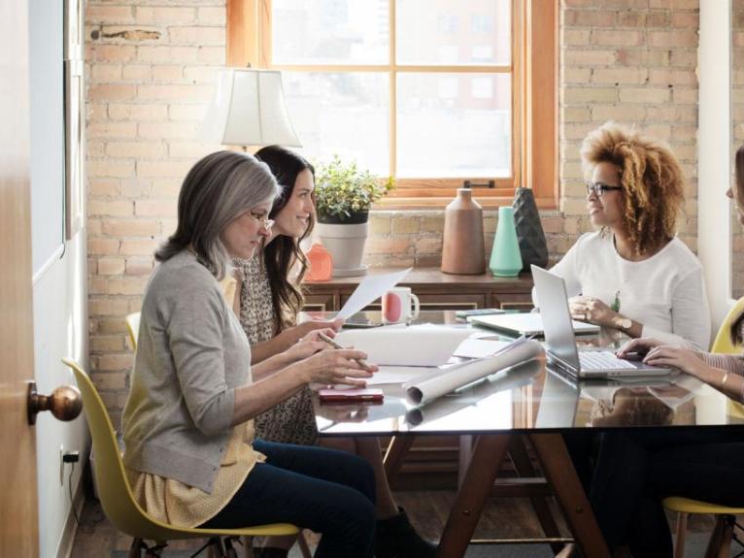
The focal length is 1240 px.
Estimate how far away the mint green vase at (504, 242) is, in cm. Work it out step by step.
Opposite edges: (507, 206), (507, 277)
Real size ≈ 26.8 cm
Size in pixels = 277 − 206 = 71 px
Distance = focal length × real size ÷ size in pixels = 1240 × 26.8 ÷ 71 = 468.1 cm
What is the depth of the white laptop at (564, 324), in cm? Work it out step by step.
Opposite edges: (532, 265), (663, 376)
Real size ≈ 39.2 cm
Size in pixels = √((663 − 532)² + (376 − 265)²) = 172 px
Distance = focal length × real size ÷ size in pixels = 1240 × 39.2 ÷ 172 = 282.6 cm
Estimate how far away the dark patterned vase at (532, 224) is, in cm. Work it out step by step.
Opposite edges: (523, 187), (536, 265)
Real size ≈ 30.2 cm
Size in pixels = √((536 − 523)² + (265 − 187)²) = 79 px
Distance = focal length × real size ÷ size in pixels = 1240 × 30.2 ÷ 79 = 474.0 cm
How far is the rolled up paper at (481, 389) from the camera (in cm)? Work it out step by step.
Opposite edges: (408, 416), (539, 366)
Real size ≈ 29.4 cm
Size in pixels = √((539 − 408)² + (416 − 366)²) = 140 px
Distance = focal length × real size ÷ size in pixels = 1240 × 29.4 ÷ 140 = 260.4 cm
